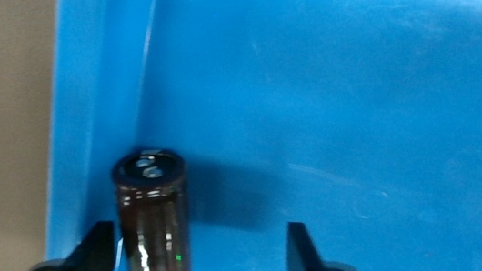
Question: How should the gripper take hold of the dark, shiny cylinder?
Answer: Gently, by its sides

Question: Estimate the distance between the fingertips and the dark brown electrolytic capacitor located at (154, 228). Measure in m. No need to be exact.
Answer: about 0.04 m

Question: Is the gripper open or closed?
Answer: Open

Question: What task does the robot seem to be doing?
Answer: Picking or placing a part in a tray

